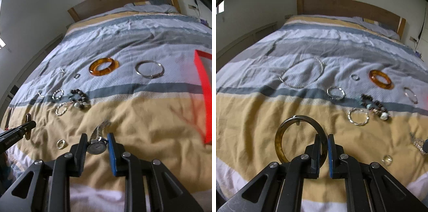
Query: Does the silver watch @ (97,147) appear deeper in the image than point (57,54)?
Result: nope
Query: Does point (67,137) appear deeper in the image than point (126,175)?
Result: yep
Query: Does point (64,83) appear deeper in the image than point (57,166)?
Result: yep
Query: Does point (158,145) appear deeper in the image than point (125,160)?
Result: yep
